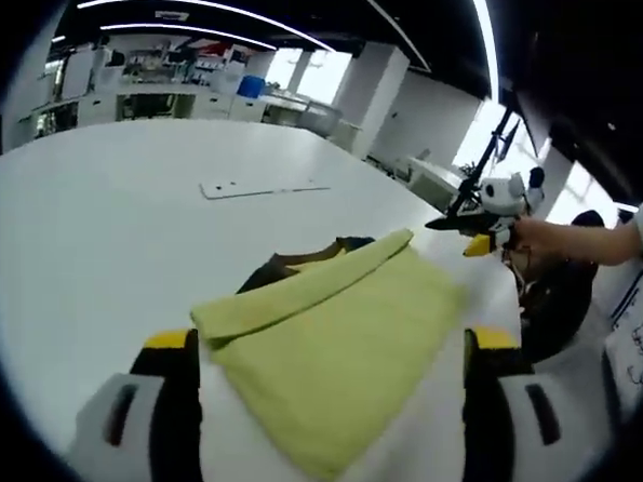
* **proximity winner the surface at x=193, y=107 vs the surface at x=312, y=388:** surface at x=312, y=388
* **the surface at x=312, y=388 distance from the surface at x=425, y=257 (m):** 0.35
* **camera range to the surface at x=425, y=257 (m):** 0.43
